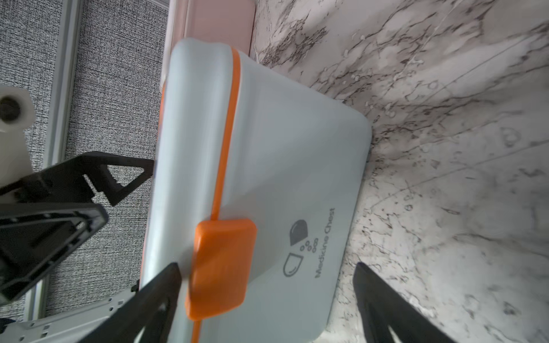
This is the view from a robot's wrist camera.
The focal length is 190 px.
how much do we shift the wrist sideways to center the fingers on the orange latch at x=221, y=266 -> 24 millimeters left
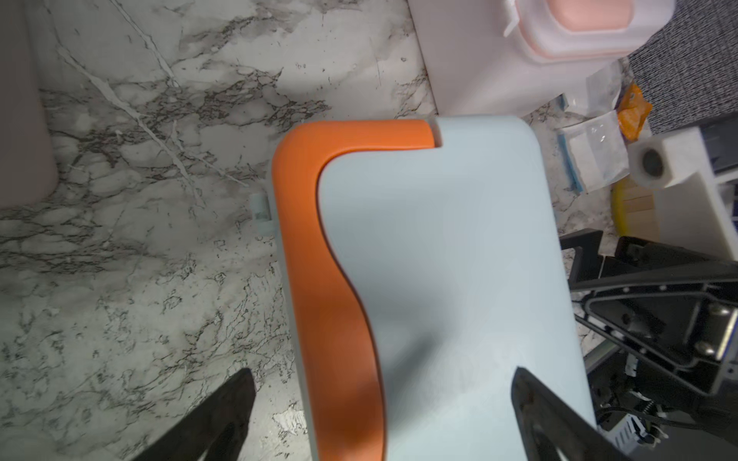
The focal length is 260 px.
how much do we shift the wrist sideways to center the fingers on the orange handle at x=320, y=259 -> 24 millimeters left
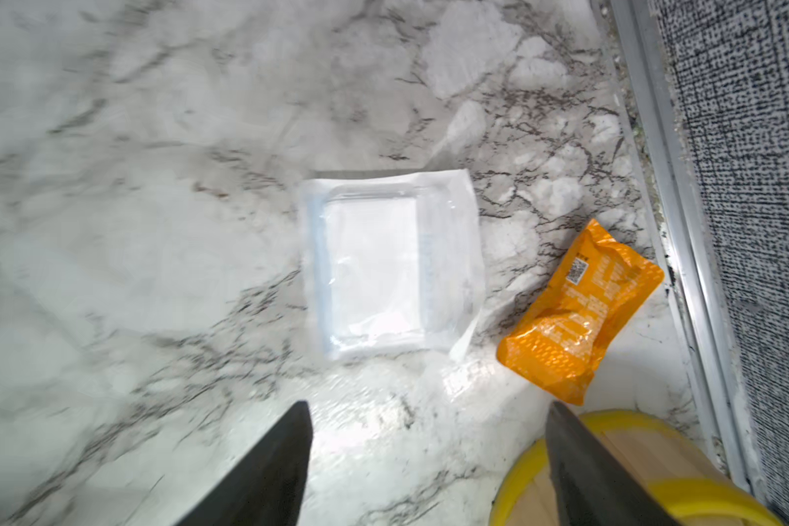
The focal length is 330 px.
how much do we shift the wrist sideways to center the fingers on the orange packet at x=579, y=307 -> 85 millimeters right
